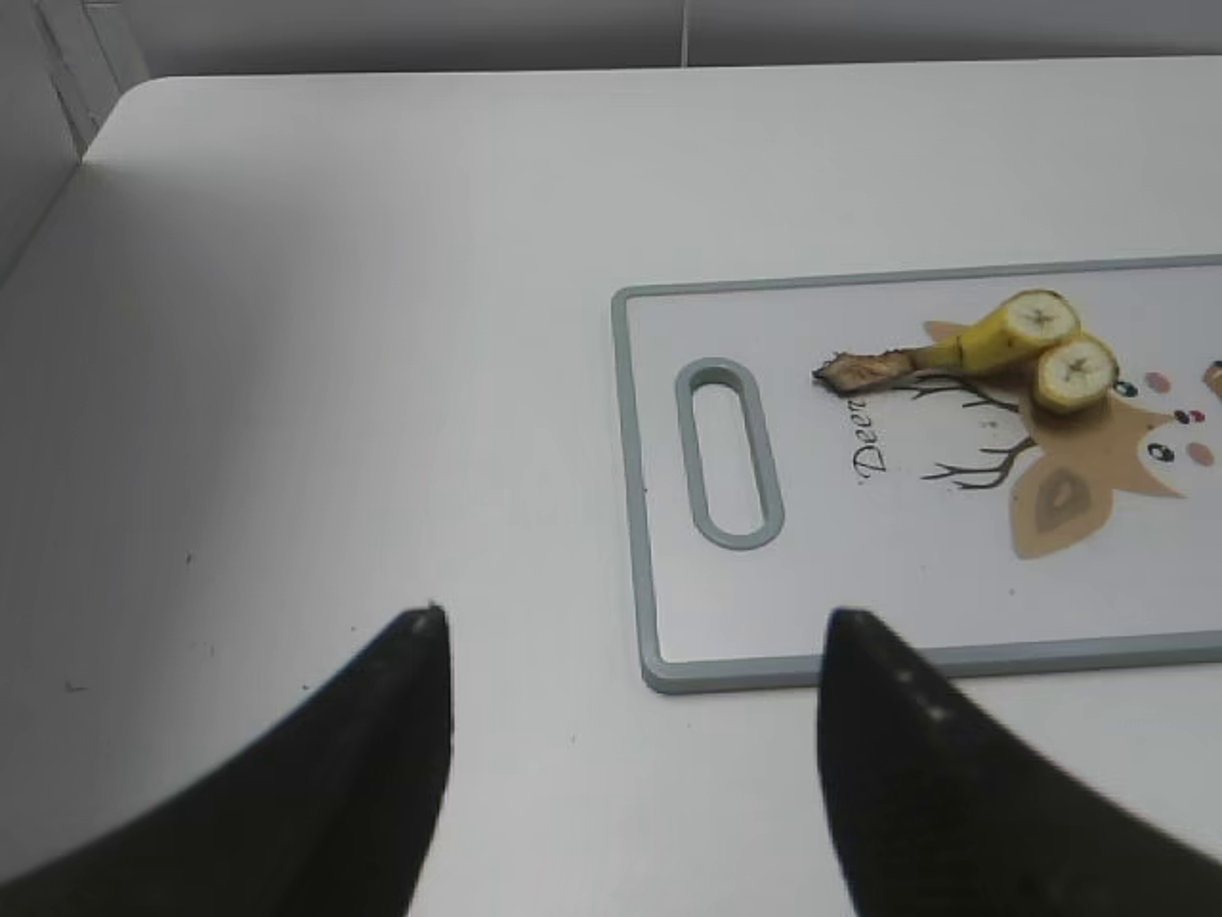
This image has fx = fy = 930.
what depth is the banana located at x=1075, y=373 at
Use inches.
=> approximately 16.7 in
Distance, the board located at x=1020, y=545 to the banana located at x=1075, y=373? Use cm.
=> approximately 8.7 cm
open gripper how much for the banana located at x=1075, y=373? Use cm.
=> approximately 4.0 cm
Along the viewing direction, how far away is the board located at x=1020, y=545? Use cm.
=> approximately 39.5 cm
